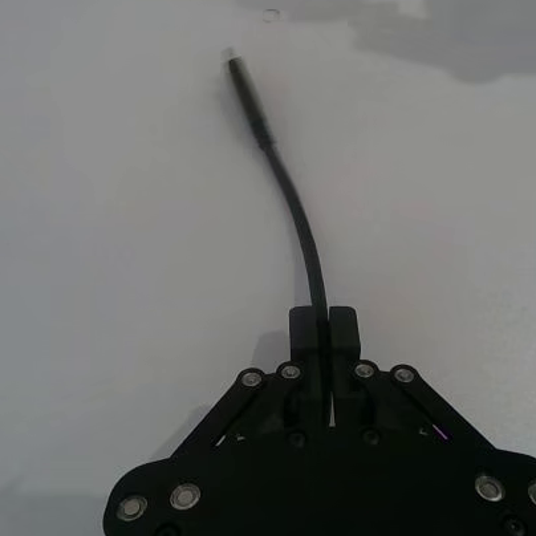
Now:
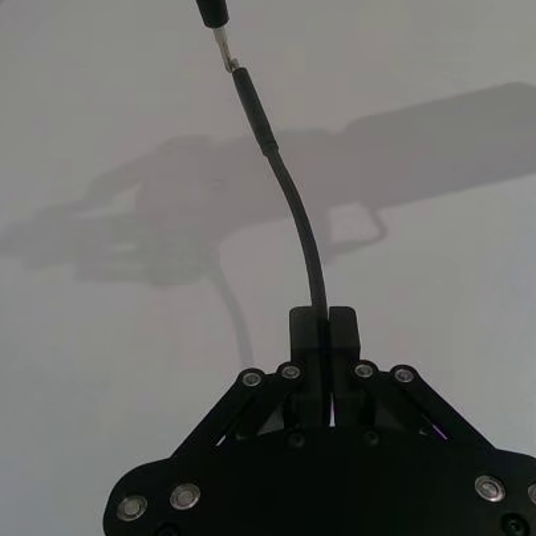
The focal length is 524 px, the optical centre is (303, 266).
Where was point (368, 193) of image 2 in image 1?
[469, 46]
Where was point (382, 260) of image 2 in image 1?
[483, 132]
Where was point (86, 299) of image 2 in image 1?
[98, 139]
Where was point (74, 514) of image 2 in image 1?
[74, 397]
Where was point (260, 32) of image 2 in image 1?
out of view
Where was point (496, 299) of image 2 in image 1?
out of view
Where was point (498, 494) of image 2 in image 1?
on the gripper
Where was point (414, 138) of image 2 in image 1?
out of view
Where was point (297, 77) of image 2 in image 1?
out of view
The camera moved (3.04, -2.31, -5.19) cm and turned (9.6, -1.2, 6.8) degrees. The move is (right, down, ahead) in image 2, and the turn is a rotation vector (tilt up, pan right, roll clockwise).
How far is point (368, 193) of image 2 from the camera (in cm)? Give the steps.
In image 1: (469, 46)
Lens distortion: small
Corrected for the turn = (469, 46) rotated by (-9.6, 1.2, -6.8) degrees = (451, 125)
Parallax in x = 451 - 368 = 83 px
Pixels from centre = 451 - 303 = 148 px
Depth = (focal length × move right - pixels from centre × move ahead) / parallax = (524 × 3.04 - 148 × (-5.19)) / 83 = (1592.96 - (-768.12)) / 83 = 2361.08 / 83 = 28.4 cm
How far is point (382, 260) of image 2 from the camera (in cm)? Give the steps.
In image 1: (483, 132)
Lens distortion: small
Corrected for the turn = (483, 132) rotated by (-9.6, 1.2, -6.8) degrees = (478, 201)
Parallax in x = 478 - 382 = 96 px
Pixels from centre = 478 - 303 = 175 px
Depth = (focal length × move right - pixels from centre × move ahead) / parallax = (524 × 3.04 - 175 × (-5.19)) / 96 = (1592.96 - (-908.25)) / 96 = 2501.21 / 96 = 26.1 cm
